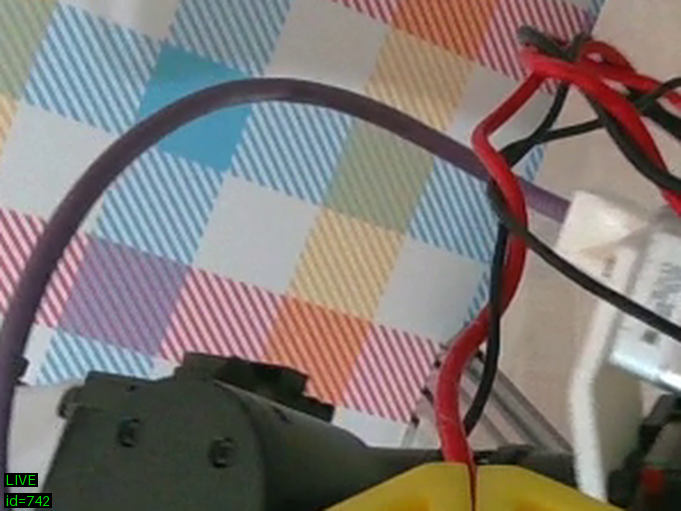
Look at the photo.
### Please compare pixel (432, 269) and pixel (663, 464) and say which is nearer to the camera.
Pretty sure it's pixel (663, 464).

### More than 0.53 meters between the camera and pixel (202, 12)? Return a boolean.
True

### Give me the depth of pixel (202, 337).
Maybe 0.831 meters.

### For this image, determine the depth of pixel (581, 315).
About 0.645 meters from the camera.

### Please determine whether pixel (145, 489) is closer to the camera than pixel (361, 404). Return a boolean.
True

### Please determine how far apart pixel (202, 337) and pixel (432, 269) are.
Close to 0.217 meters.

